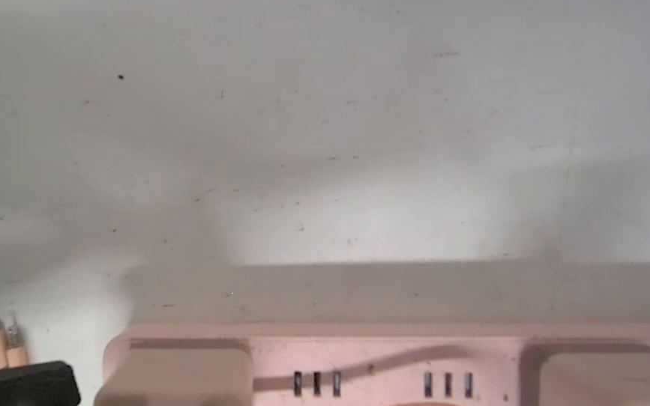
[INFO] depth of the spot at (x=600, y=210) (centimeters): 20.8
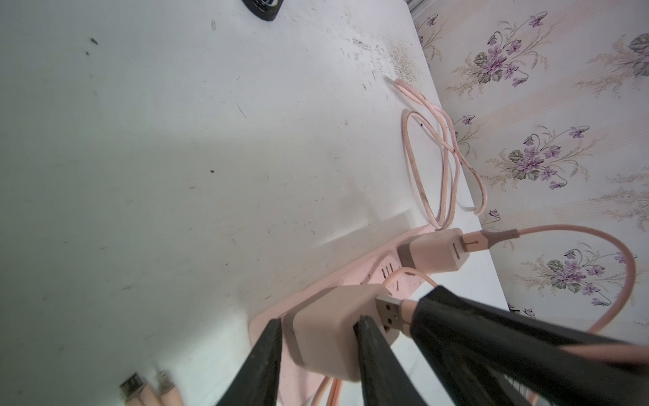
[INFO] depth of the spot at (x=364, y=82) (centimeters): 29.7
